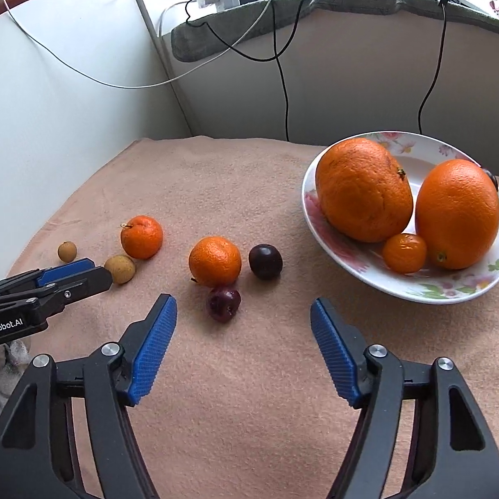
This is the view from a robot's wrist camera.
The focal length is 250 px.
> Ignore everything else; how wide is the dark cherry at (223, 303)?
2.1 centimetres
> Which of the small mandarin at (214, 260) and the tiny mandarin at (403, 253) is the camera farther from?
the small mandarin
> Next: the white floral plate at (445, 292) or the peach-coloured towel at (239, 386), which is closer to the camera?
the white floral plate
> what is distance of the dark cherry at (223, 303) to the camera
15.5 centimetres
